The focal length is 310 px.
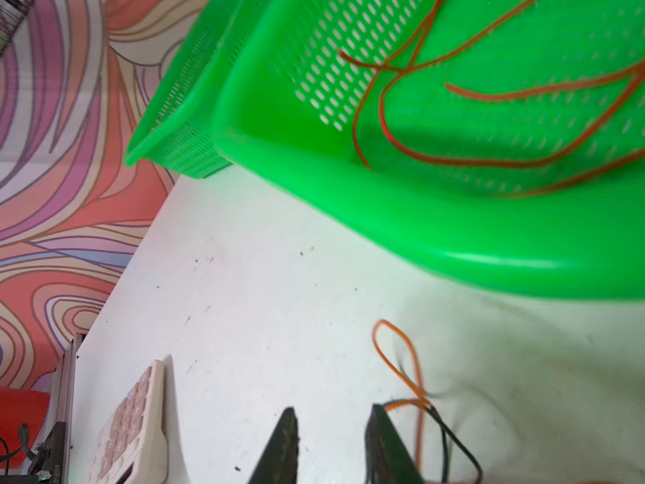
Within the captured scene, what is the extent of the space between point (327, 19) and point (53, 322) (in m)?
0.697

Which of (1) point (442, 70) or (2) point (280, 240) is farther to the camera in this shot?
(2) point (280, 240)

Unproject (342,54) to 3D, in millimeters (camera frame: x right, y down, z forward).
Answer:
(16, -133, 237)

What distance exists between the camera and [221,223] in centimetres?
37.5

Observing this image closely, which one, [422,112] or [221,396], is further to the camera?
[221,396]

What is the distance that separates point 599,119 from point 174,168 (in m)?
0.463

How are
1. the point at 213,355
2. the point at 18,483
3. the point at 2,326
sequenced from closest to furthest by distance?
the point at 213,355 → the point at 18,483 → the point at 2,326

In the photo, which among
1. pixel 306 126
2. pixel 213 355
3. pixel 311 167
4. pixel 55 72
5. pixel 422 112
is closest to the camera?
pixel 311 167

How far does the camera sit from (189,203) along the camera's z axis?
0.488 metres

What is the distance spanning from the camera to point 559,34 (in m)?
0.167

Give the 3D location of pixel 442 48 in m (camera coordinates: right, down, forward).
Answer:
(0.089, -0.133, 0.227)

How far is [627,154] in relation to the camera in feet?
0.405

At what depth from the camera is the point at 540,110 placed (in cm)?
15.7

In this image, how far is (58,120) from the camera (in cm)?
53.0

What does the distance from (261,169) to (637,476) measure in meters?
0.156

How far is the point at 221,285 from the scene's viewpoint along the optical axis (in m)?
0.311

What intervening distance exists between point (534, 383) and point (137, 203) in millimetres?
687

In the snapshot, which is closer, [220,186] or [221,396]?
[221,396]

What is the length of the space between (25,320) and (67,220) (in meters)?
0.186

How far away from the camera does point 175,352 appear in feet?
1.044

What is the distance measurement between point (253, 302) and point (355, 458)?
145mm

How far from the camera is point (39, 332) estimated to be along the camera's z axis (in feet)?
1.934

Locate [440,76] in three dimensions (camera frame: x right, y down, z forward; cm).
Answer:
(8.3, -10.8, 21.7)
